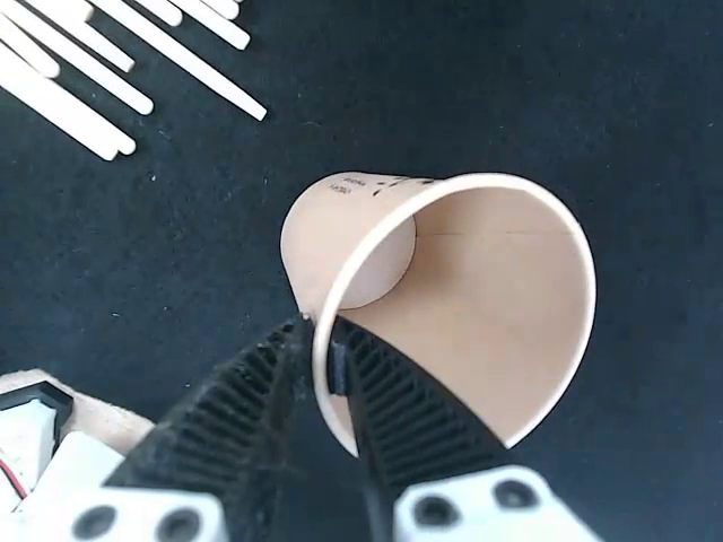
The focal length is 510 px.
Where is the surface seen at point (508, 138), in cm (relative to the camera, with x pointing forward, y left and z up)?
(19.8, -5.9, 4.9)

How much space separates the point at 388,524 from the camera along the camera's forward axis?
3.23 inches

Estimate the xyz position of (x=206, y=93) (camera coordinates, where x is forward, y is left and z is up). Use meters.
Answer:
(0.177, 0.051, 0.059)

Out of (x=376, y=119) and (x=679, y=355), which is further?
(x=679, y=355)

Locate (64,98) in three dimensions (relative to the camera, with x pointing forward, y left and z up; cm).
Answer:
(17.0, 9.6, 5.5)

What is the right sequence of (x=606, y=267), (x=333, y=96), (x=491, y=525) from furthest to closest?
1. (x=606, y=267)
2. (x=333, y=96)
3. (x=491, y=525)

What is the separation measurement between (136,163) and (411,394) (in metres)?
0.132

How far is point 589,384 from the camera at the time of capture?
0.243 metres

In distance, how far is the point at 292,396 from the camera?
11.3 centimetres

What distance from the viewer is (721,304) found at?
9.42 inches

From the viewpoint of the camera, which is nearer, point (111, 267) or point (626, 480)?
point (111, 267)

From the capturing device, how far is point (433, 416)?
9.8 cm

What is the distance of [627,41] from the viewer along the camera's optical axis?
195mm

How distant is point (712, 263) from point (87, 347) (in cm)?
26.9

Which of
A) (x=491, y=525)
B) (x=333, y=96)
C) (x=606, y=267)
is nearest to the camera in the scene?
(x=491, y=525)

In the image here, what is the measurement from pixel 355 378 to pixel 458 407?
0.076 ft

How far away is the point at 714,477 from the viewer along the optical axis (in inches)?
10.93

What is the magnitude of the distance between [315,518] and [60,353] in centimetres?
13.5

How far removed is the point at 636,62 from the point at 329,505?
229 mm

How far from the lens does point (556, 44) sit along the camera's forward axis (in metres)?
0.189

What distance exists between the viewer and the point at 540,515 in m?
0.076

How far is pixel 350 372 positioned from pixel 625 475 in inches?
8.80

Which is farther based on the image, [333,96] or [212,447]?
[333,96]
